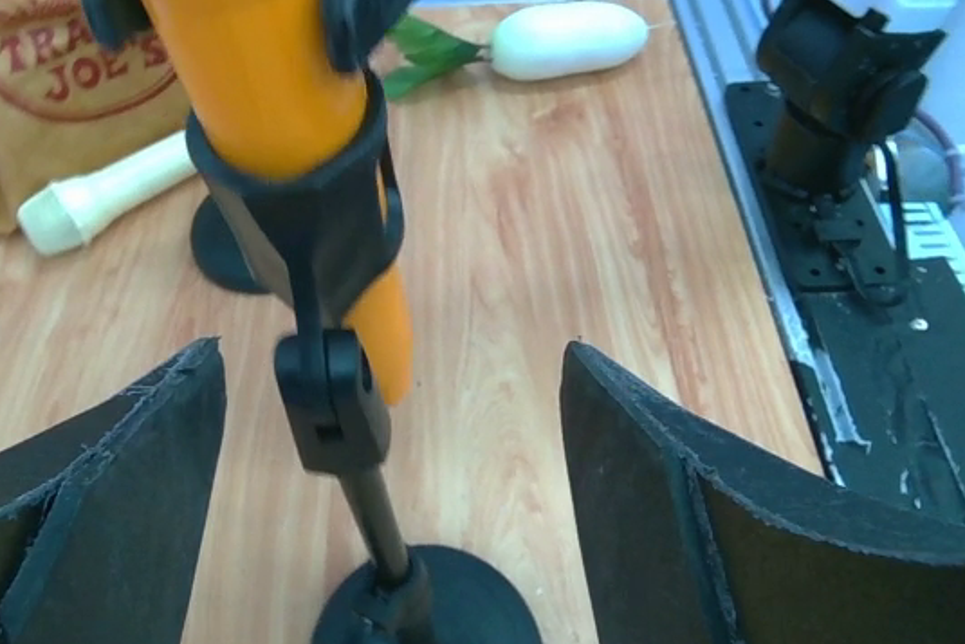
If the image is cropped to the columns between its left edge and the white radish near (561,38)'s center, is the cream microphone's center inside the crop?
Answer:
yes
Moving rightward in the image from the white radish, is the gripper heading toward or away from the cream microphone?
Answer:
away from
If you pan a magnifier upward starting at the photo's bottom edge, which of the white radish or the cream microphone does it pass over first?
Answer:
the cream microphone
